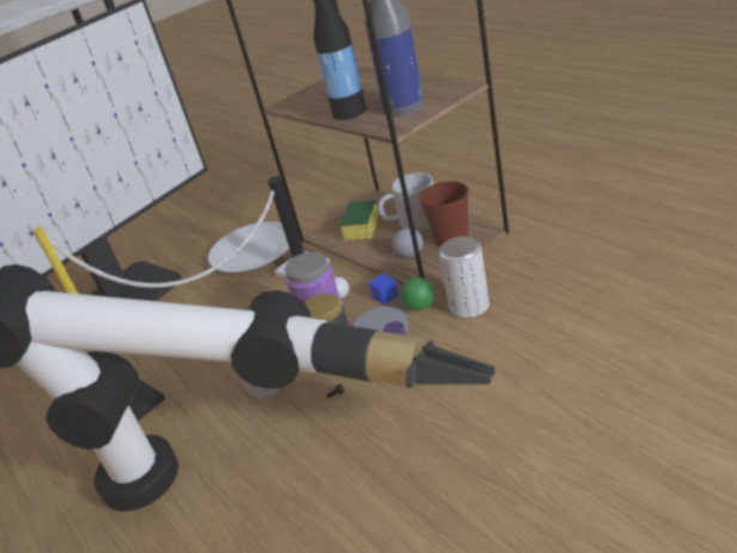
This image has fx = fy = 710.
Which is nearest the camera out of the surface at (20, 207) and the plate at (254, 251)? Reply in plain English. Looks like the surface at (20, 207).
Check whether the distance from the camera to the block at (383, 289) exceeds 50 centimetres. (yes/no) yes
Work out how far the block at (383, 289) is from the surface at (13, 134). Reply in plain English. Around 70 centimetres, point to point.
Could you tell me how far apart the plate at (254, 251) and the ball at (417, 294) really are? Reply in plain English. Best guess: 46 centimetres.
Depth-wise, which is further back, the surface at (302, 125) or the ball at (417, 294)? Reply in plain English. The surface at (302, 125) lies farther out.
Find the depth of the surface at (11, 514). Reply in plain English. The depth is 102 centimetres.
